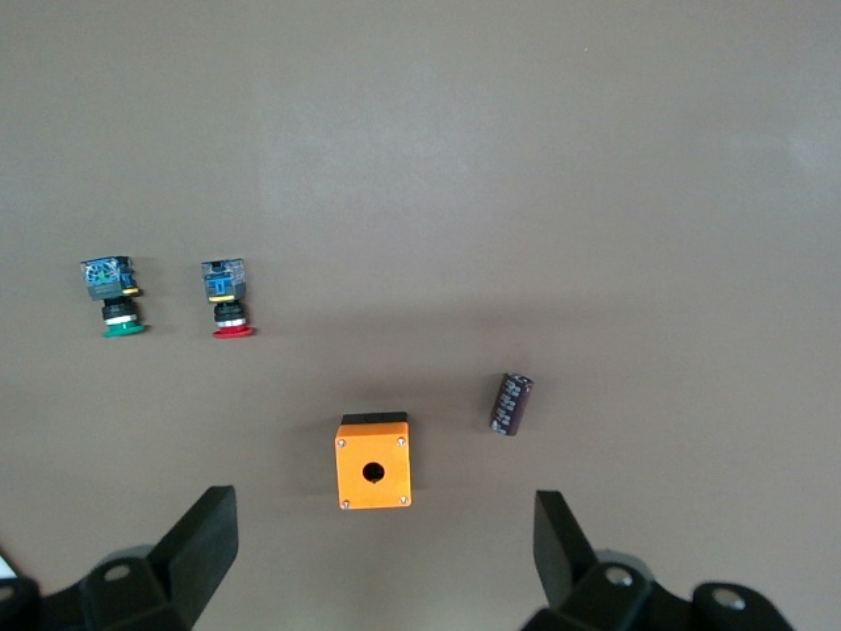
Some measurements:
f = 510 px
1. What lateral offset separates the orange box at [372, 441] from the gripper's fingertips?
1. 1.4 in right 2. 1.4 in left
2. 1.4 in left
2. how much further forward from the jaw tips to the orange box
1. 13.0 in 2. 19.2 in
1. 13.0 in
